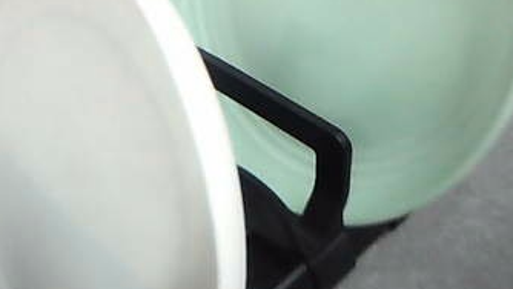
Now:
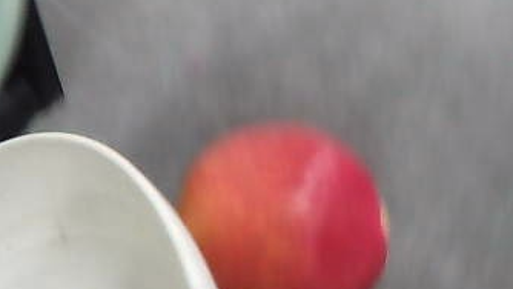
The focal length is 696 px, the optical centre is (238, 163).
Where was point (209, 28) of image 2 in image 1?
out of view
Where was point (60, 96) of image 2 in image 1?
hidden
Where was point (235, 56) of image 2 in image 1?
out of view
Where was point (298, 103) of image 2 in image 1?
out of view
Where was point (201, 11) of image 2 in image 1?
out of view
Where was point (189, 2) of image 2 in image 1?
out of view
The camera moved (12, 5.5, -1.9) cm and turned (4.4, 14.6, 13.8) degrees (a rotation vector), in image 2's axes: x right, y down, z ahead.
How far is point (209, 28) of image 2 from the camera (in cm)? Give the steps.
Match in image 1: out of view, so can't triangulate
Depth by eye ≈ 43.5 cm
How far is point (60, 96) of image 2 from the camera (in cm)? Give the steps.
Match in image 1: hidden, so can't triangulate
Depth by eye ≈ 39.2 cm
